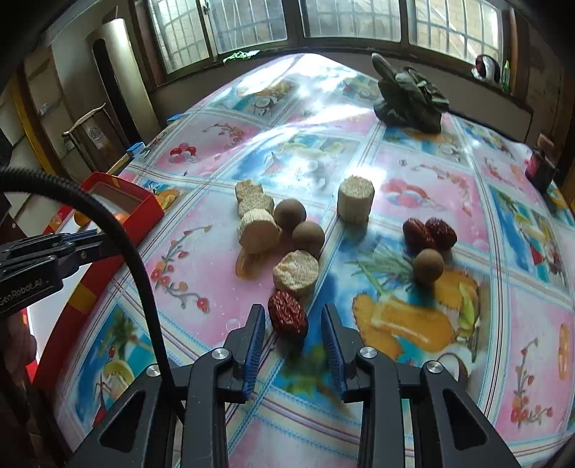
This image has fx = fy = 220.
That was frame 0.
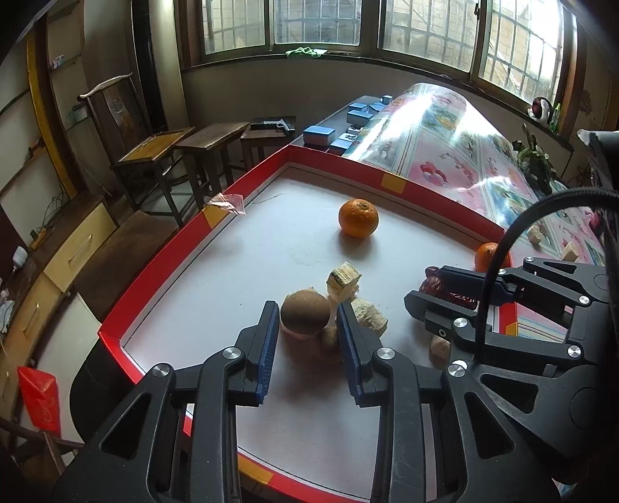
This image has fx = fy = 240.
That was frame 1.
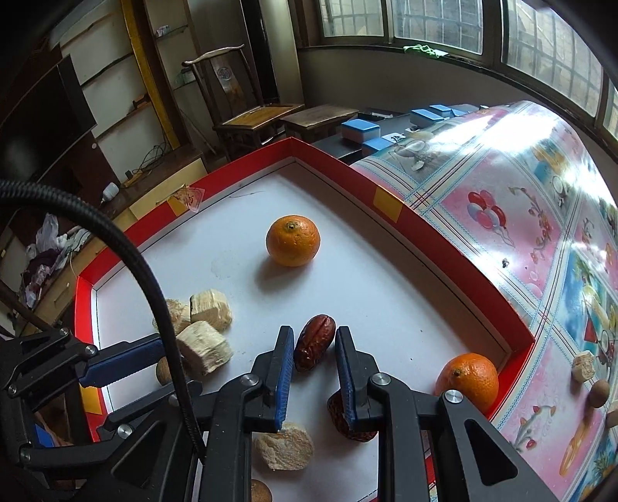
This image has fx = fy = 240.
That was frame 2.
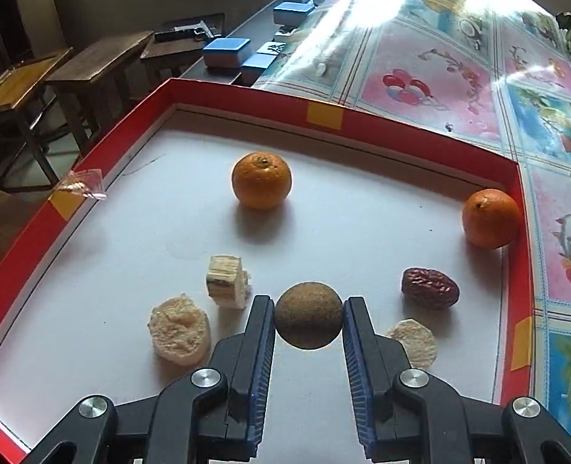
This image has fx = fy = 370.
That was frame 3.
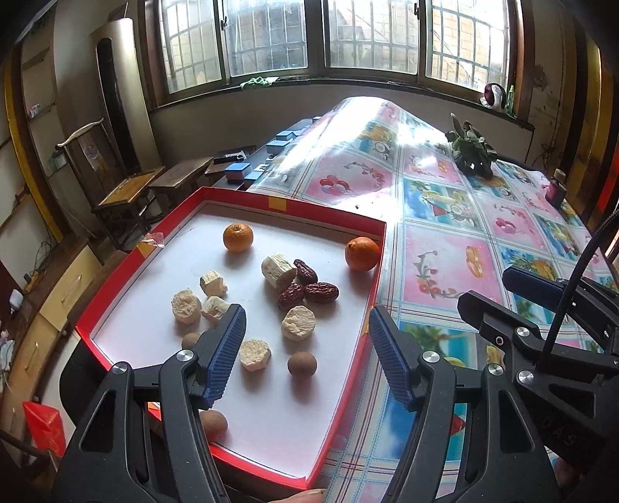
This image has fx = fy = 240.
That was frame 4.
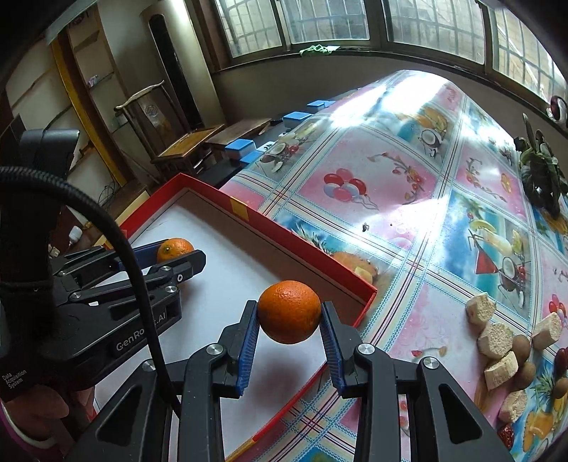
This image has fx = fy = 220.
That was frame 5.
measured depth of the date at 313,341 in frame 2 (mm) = 114
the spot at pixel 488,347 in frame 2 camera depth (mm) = 115
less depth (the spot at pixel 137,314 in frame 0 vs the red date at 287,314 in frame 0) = red date at 287,314 in frame 0
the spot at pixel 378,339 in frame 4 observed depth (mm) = 100
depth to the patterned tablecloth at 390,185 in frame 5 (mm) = 211
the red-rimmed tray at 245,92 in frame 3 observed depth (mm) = 251
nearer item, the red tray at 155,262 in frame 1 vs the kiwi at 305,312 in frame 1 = kiwi
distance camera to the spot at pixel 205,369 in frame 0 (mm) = 68
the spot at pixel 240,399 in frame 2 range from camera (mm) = 68
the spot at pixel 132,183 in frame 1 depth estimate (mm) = 1189
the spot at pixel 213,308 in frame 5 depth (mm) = 164
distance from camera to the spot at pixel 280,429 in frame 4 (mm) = 136
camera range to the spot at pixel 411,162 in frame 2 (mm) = 195
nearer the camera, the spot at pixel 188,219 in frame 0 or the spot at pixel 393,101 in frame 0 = spot at pixel 188,219 in frame 0
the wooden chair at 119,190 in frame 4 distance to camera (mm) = 1134
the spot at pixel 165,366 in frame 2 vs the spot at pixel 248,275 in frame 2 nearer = spot at pixel 165,366 in frame 2
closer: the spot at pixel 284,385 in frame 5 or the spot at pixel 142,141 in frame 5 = spot at pixel 284,385 in frame 5
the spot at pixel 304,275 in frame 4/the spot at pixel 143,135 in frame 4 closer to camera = spot at pixel 304,275 in frame 4
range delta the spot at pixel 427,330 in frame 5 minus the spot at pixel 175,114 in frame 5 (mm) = -1121
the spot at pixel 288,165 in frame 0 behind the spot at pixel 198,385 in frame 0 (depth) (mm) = 165
